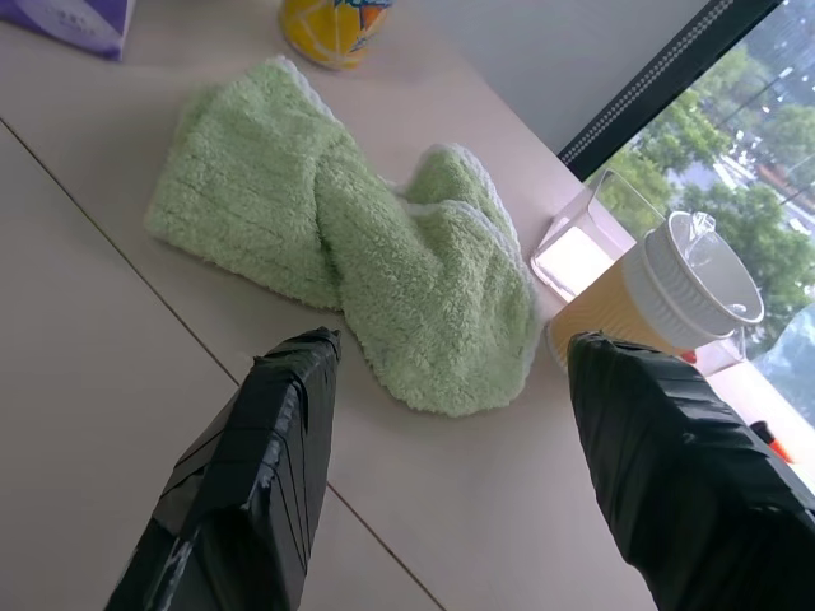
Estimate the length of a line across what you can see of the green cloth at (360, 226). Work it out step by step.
Actual size ≈ 21.3 cm
Edge pixels: (187, 111), (537, 344)
Apparent size = √((537 − 187)² + (344 − 111)²) = 420 px
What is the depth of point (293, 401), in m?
0.069
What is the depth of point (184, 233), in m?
0.203
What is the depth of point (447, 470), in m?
0.227
